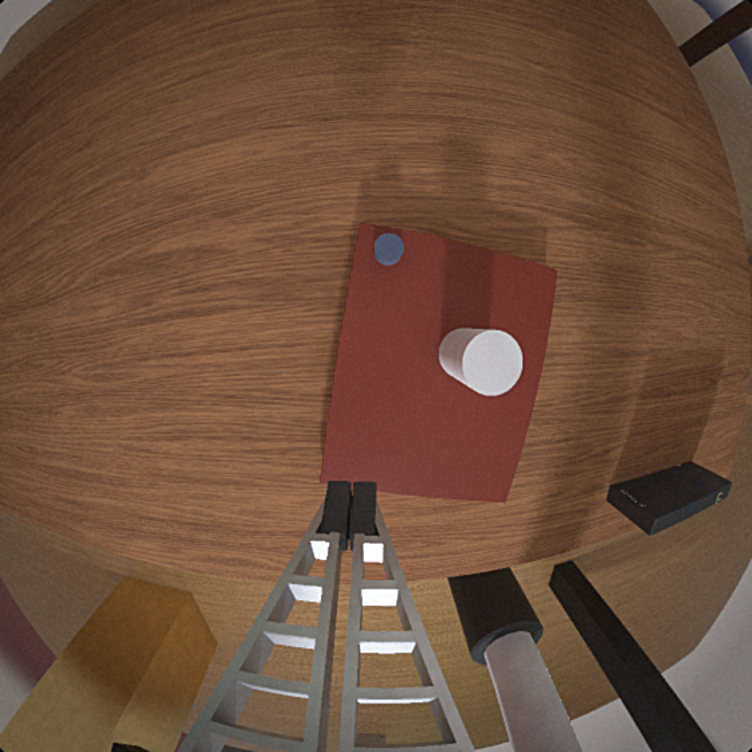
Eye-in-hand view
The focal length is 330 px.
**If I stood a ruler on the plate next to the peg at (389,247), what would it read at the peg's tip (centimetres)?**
1.3 centimetres

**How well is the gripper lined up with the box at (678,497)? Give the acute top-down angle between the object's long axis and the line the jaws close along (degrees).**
3 degrees

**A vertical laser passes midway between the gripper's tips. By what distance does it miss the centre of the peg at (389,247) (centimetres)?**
11.2 centimetres

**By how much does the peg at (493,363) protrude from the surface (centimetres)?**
5.5 centimetres

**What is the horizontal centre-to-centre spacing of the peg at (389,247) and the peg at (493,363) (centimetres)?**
8.2 centimetres

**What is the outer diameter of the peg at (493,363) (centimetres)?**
3.3 centimetres

